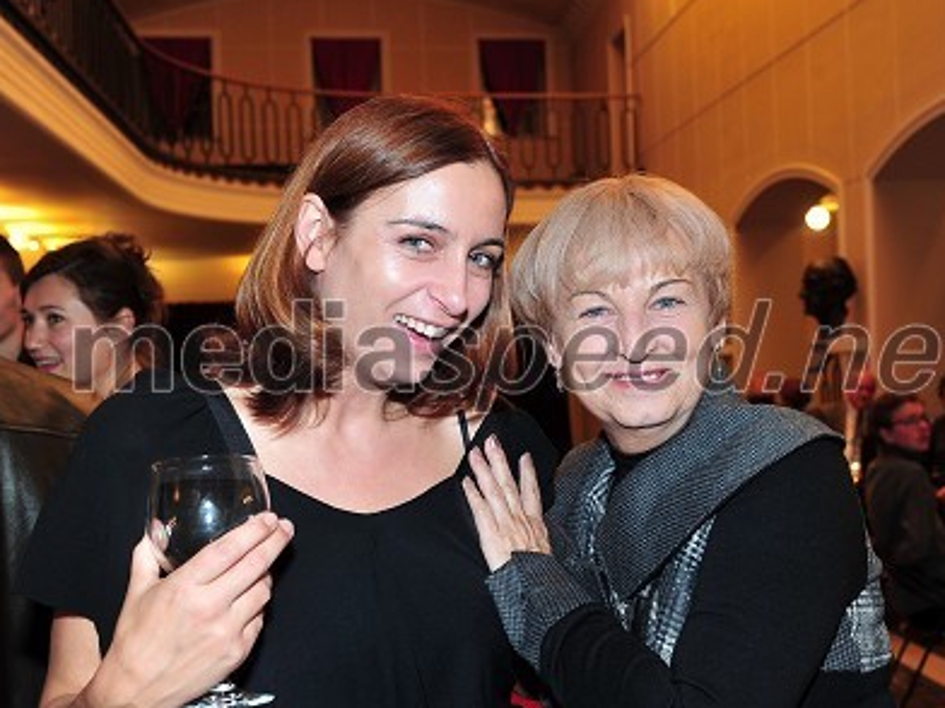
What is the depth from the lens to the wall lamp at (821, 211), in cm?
879.3
